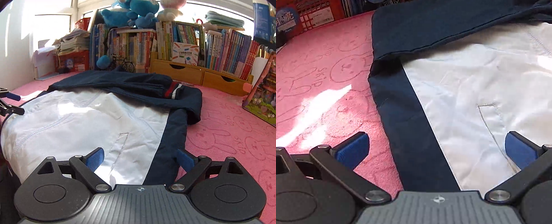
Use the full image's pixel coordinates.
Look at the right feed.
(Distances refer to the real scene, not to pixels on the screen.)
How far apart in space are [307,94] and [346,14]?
335 mm

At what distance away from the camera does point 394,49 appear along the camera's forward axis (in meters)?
0.255

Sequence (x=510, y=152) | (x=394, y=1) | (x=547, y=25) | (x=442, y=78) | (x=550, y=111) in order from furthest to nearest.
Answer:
(x=394, y=1) → (x=547, y=25) → (x=442, y=78) → (x=550, y=111) → (x=510, y=152)

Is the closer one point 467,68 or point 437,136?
point 437,136

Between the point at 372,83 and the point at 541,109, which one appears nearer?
the point at 541,109

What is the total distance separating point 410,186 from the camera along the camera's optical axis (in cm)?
14.3

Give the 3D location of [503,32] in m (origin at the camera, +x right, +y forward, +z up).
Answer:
(0.129, 0.271, 0.115)

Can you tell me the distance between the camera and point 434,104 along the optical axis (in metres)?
0.192

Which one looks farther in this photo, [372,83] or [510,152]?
[372,83]

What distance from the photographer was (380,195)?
6.5 cm

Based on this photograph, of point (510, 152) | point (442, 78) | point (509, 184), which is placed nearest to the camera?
point (509, 184)

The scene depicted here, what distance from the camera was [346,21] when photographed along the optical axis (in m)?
0.488

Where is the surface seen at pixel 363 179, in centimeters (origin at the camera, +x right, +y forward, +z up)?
(-1.9, 7.4, -2.5)

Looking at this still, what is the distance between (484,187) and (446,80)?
12.1 centimetres

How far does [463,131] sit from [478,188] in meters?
0.051

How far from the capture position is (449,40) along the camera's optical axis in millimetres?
255

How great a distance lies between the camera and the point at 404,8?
14.26 inches

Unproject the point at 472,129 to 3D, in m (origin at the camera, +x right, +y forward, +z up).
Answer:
(0.046, 0.163, -0.014)

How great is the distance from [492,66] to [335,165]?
0.193 metres

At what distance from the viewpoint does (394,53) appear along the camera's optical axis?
25.0 cm

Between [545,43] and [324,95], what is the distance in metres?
0.315

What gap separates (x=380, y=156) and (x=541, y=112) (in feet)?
0.471

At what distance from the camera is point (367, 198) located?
0.064m
